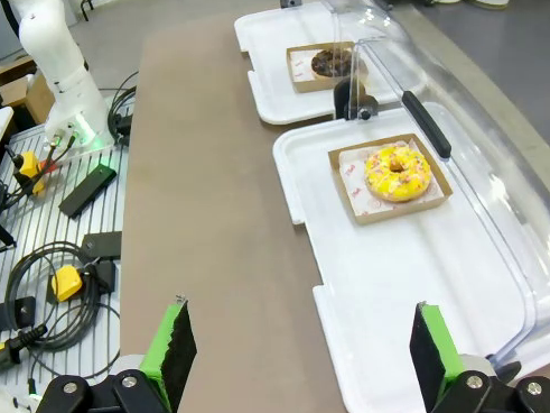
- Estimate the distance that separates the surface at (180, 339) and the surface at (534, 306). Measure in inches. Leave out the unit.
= 11
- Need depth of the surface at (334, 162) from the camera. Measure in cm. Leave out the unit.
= 60
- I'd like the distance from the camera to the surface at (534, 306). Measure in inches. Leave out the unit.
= 10
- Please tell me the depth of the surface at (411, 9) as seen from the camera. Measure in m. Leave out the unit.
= 2.74
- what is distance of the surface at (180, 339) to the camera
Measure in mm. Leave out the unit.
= 124
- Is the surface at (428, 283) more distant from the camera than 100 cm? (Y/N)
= N
